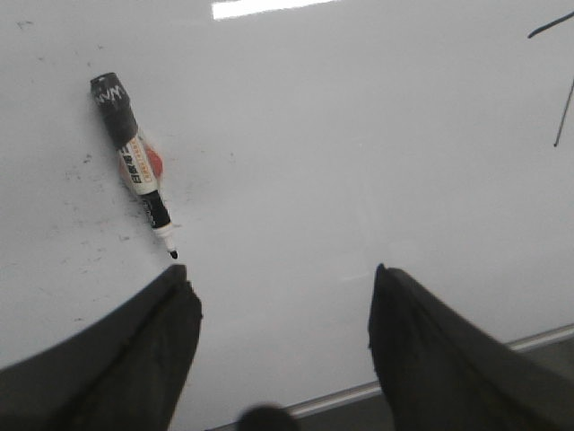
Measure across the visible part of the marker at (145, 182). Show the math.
True size ≈ 13.8 cm
Edges: (102, 75), (176, 257)
Size in the image = √((176 - 102)² + (257 - 75)²) = 196 px
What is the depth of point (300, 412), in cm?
42.8
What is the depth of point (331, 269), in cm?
38.8
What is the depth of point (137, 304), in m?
0.092
